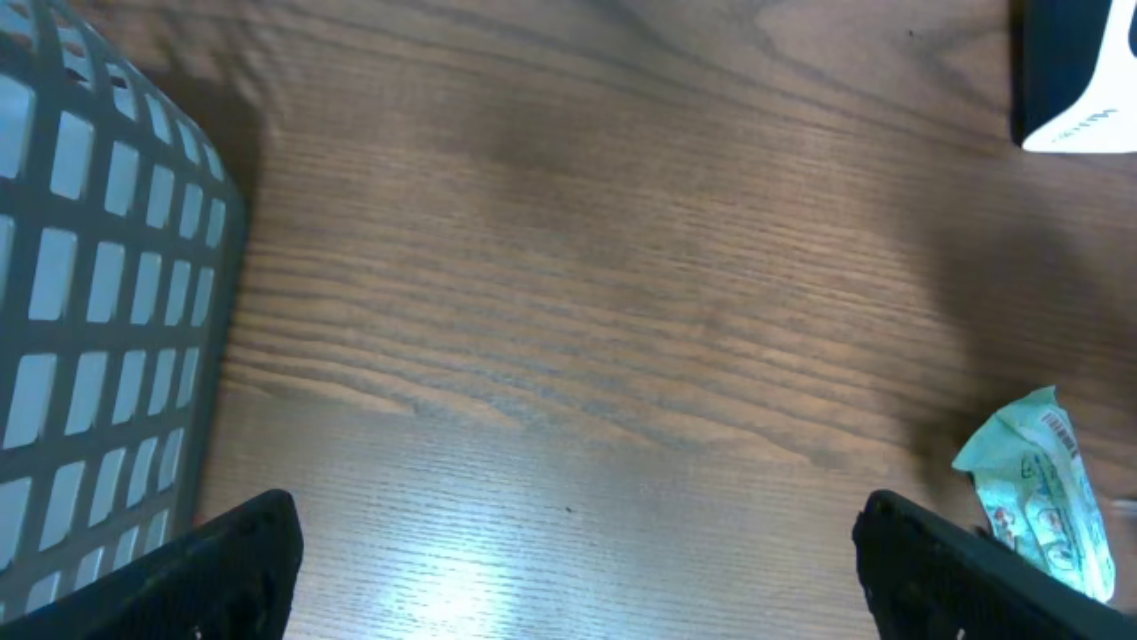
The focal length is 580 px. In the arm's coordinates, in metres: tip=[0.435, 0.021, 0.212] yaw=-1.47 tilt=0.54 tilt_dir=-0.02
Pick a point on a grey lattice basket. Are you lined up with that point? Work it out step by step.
Grey lattice basket: pixel (119, 203)
Spot straight below the gripper: (538, 416)
Error right in the image ≈ -0.142 m
Error up in the image ≈ 0.078 m
Image right, in the arm's axes = (cos(yaw), sin(yaw)) = (cos(-1.47), sin(-1.47)) = (0.101, -0.995)
Image up, in the arm's axes = (-sin(yaw), cos(yaw)) = (0.995, 0.101)
Move = error right * image right + error up * image up = -0.142 * (0.101, -0.995) + 0.078 * (0.995, 0.101) = (0.063, 0.149) m
Goal = tip + move = (0.435, 0.021) + (0.063, 0.149) = (0.498, 0.170) m
Length of the move = sqrt(0.063^2 + 0.149^2) = 0.162 m
Lined up (within 0.02 m)? 0.162 >= 0.02, so no
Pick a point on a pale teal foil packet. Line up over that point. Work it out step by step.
Pale teal foil packet: pixel (1020, 456)
Spot straight below the gripper: (538, 416)
Error right in the image ≈ 0.251 m
Error up in the image ≈ -0.015 m
Image right, in the arm's axes = (cos(yaw), sin(yaw)) = (cos(-1.47), sin(-1.47)) = (0.101, -0.995)
Image up, in the arm's axes = (-sin(yaw), cos(yaw)) = (0.995, 0.101)
Move = error right * image right + error up * image up = 0.251 * (0.101, -0.995) + (-0.015) * (0.995, 0.101) = (0.010, -0.251) m
Goal = tip + move = (0.435, 0.021) + (0.010, -0.251) = (0.445, -0.230) m
Length of the move = sqrt(0.010^2 + (-0.251)^2) = 0.251 m
Lined up to begin with (within 0.02 m)? 0.251 >= 0.02, so no
